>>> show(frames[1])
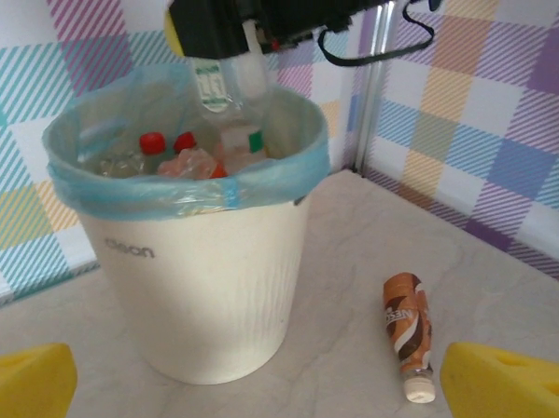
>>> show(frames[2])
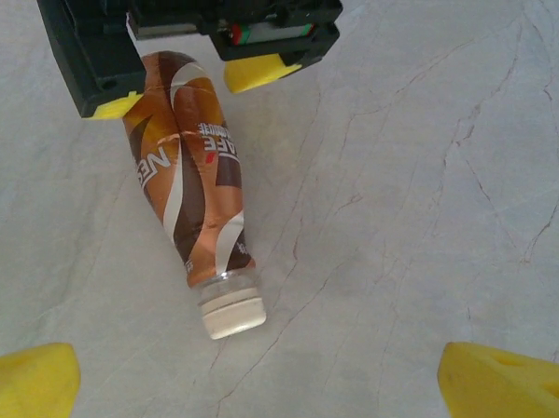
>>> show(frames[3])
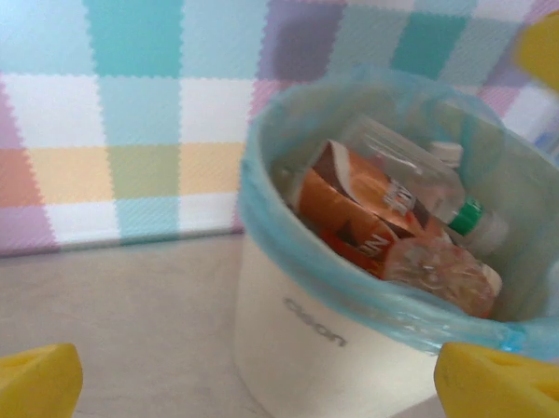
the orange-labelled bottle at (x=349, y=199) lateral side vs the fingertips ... Right.
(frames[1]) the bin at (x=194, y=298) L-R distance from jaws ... 2.3 inches to the left.
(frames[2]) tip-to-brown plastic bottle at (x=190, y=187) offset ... 1.3 inches to the left; 0.3 inches up; 4.3 inches forward.
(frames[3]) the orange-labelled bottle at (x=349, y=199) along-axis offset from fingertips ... 6.4 inches.
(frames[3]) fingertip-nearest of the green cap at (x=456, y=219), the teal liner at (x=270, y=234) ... The teal liner.
